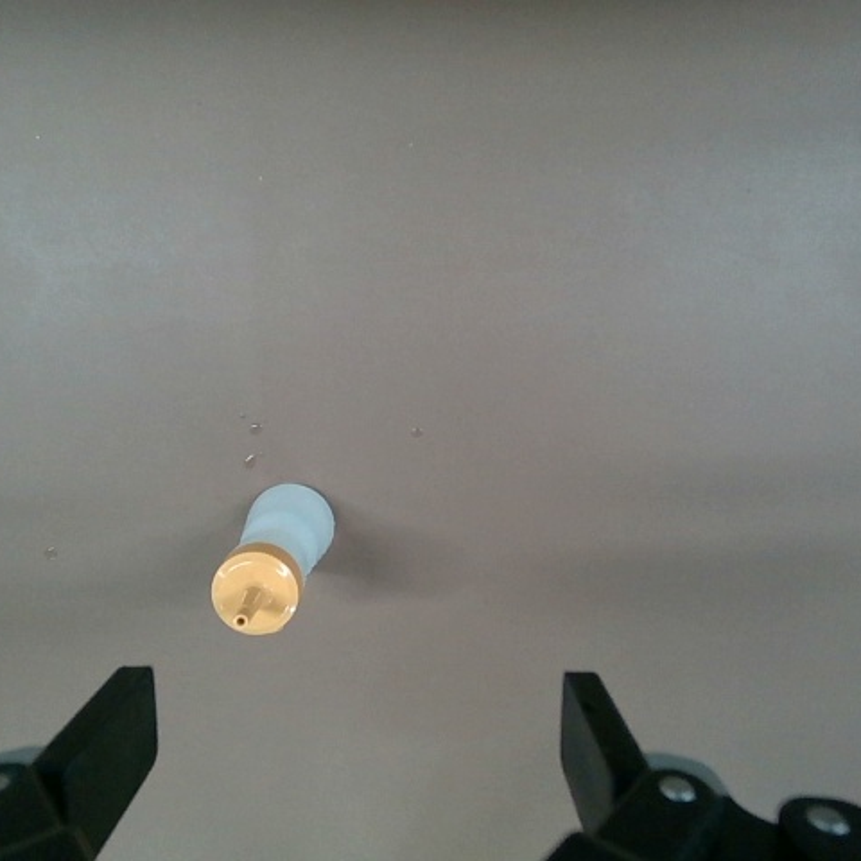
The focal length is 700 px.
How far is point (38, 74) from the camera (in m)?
0.528
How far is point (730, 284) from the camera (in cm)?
54.5
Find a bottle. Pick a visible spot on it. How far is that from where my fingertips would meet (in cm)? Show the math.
Where the fingertips would meet: pixel (364, 686), depth ≈ 16.4 cm
Bottle: pixel (259, 582), depth ≈ 41.0 cm
Forward = object depth - fingertip depth = 41.0 - 16.4 = 24.6 cm
Right of the fingertips ≈ -7.8 cm
Down from the fingertips ≈ 2.8 cm
Distance = sqrt(forward^2 + right^2 + down^2) = sqrt(24.6^2 + (-7.8)^2 + 2.8^2) = 26.0 cm
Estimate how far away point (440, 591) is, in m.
0.584
